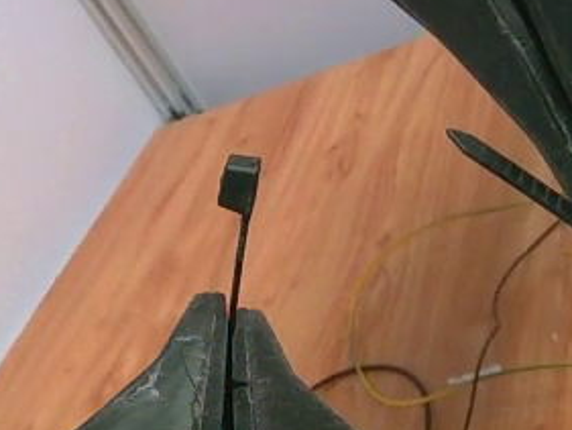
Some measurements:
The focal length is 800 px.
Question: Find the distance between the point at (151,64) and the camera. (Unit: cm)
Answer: 87.9 centimetres.

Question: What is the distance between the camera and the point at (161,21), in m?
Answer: 0.857 metres.

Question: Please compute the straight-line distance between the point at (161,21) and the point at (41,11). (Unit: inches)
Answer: 5.2 inches.

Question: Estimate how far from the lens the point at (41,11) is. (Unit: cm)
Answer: 78.6 centimetres.

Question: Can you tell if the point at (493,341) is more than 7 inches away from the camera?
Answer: Yep.

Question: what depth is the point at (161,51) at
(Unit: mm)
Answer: 883 millimetres.

